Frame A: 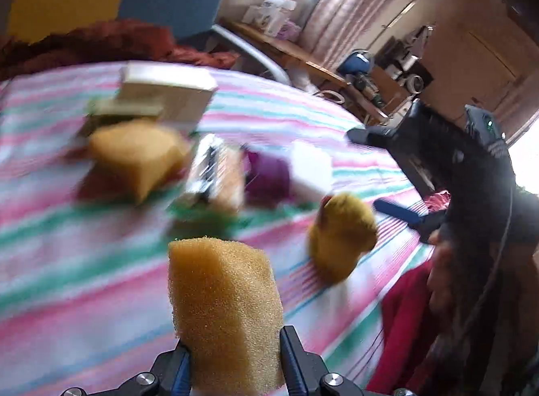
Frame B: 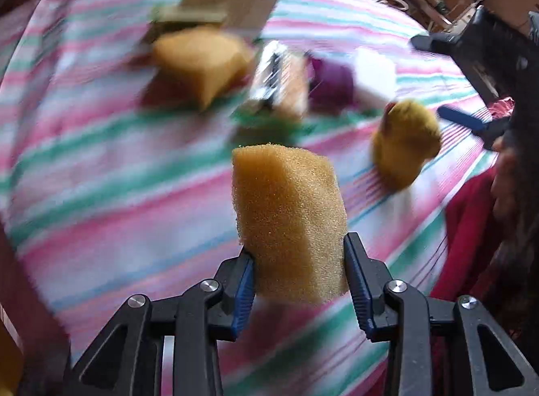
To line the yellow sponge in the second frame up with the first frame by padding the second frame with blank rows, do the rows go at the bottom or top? top
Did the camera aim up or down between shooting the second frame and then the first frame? up
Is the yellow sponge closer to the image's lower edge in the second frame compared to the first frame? no
